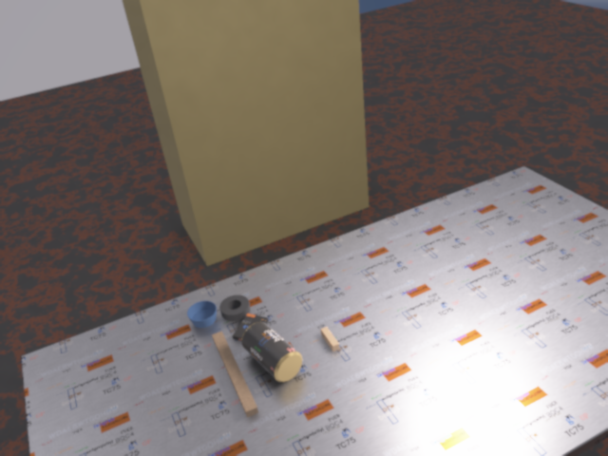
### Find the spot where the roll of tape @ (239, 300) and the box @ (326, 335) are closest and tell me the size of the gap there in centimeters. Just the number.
17.9

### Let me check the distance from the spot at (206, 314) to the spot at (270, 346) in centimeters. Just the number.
24.0

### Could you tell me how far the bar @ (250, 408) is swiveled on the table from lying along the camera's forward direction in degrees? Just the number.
20

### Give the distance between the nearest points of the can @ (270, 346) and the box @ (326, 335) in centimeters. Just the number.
7.3

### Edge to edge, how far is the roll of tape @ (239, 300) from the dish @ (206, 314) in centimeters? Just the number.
0.7

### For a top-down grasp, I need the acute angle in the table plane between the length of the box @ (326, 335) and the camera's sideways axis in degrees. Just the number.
65

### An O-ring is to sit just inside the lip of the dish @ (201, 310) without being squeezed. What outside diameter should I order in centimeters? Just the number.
6.3

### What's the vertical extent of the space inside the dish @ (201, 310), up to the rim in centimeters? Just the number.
2.1

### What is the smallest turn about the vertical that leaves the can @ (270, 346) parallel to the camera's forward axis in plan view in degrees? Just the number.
34

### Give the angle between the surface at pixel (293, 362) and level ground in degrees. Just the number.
90

